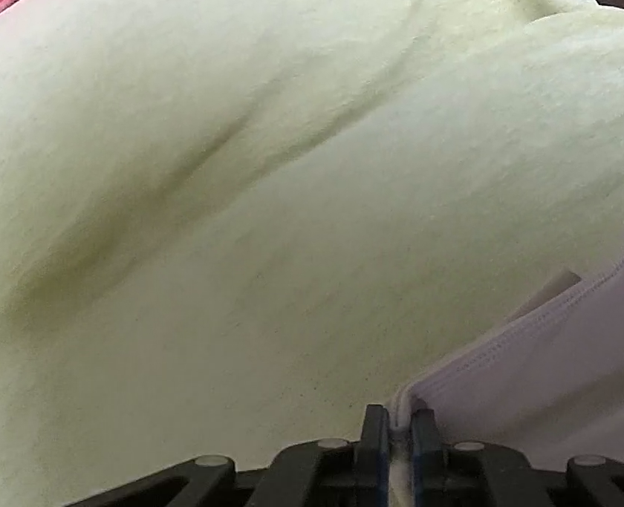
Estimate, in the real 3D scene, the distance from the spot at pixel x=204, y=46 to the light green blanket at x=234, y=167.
Estimated: 4.2 in.
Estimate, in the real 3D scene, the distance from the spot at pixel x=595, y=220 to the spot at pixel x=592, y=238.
Estimated: 0.3 in.
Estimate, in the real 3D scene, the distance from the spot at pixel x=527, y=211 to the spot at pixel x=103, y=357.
Estimated: 7.2 in.
